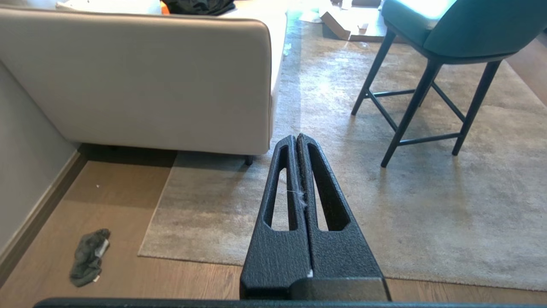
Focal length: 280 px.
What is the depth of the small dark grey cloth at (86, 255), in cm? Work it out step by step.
Actual size: about 9.1 cm
Endpoints: (75, 253), (100, 259)
Size in pixels = sqrt((100 - 75)^2 + (259 - 253)^2) = 26 px
Depth = focal length * actual size / size in pixels = 280 * 9.1 / 26 = 98.0 cm
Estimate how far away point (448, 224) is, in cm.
108.9
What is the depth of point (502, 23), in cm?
79.9
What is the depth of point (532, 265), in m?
1.006
